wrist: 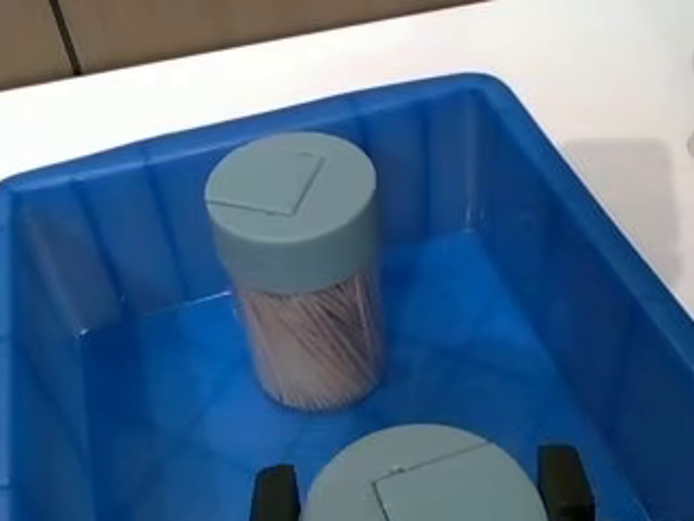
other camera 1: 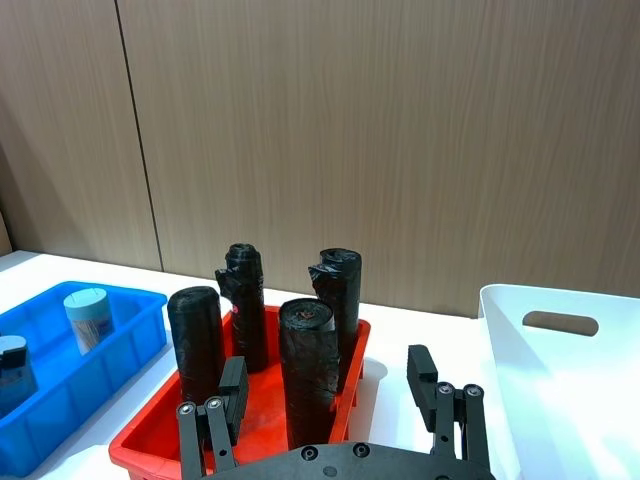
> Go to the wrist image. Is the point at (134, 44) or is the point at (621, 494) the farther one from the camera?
the point at (134, 44)
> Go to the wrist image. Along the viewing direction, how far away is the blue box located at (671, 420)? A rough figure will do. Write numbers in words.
twenty-one centimetres
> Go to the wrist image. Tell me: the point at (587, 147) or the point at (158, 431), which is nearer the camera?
the point at (158, 431)
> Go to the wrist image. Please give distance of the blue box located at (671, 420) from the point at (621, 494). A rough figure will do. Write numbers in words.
four centimetres
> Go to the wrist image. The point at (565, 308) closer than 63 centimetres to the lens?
yes
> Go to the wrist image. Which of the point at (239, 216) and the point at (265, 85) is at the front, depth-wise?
the point at (239, 216)
